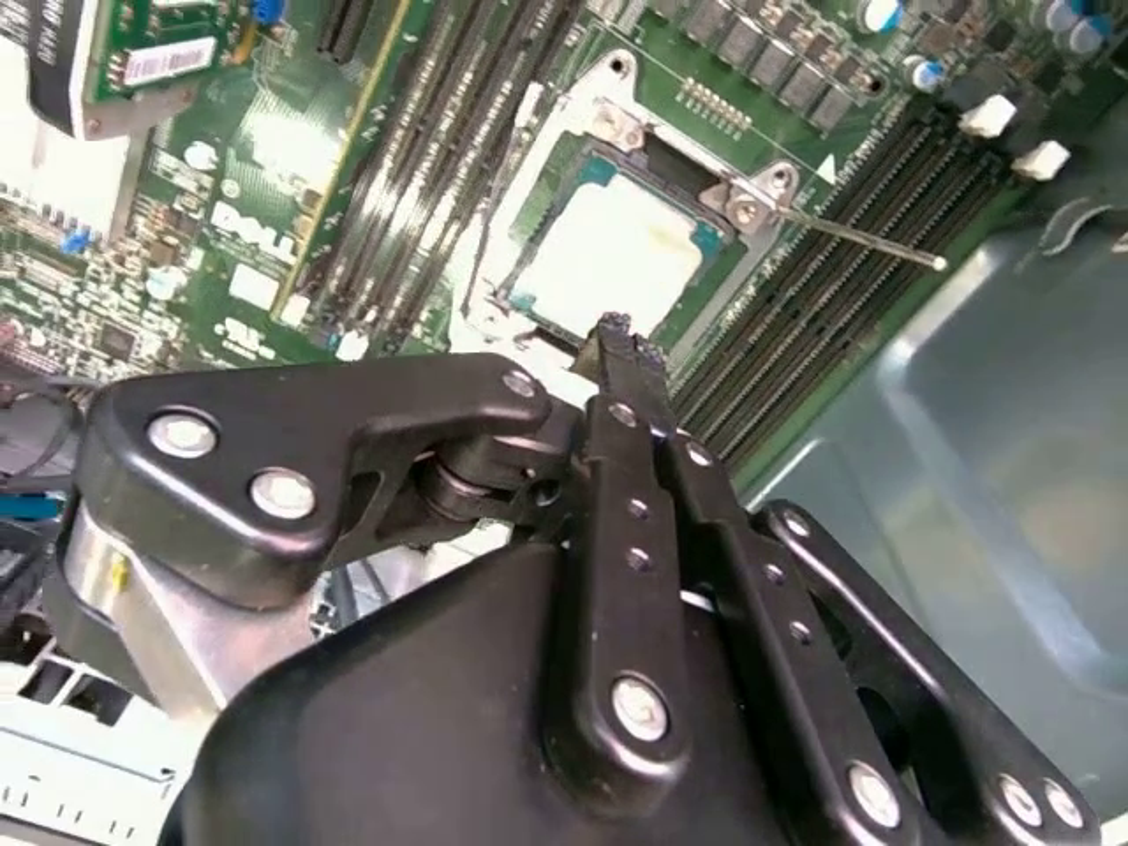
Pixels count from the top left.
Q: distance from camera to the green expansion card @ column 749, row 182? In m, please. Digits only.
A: 0.200
